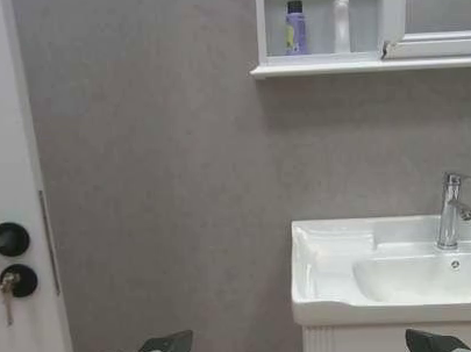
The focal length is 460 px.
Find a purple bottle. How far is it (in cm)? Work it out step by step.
Position in the image: (295, 42)
Edges: (297, 0), (297, 55)
Span in the image = 55 - 0 = 55 px
Actual span ≈ 11.9 cm
Depth = focal length × actual span / span in the image = 460 × 11.9 / 55 = 99.5 cm
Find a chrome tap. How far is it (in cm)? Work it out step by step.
Position in the image: (454, 207)
Edges: (453, 249), (461, 175)
Span in the image = √((461 - 453)² + (249 - 175)²) = 74 px
Actual span ≈ 19.0 cm
Depth = focal length × actual span / span in the image = 460 × 19.0 / 74 = 118.1 cm
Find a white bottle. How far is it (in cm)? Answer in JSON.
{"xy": [342, 47], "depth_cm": 104.8}
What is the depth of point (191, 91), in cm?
115.0
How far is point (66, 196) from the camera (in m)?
1.24
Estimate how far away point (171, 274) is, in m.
1.29
